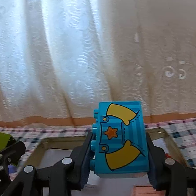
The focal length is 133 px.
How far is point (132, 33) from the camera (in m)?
0.301
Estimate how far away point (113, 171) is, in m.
0.081
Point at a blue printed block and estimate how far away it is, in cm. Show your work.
Location: (120, 142)
Endpoints: (91, 140), (146, 139)
Apparent size = sqrt((146 - 91)**2 + (140 - 139)**2) = 55 px
True size ~ 4.2 cm
Depth = focal length * true size / apparent size = 133 * 4.2 / 55 = 10.2 cm
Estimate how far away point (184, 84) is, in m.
0.342
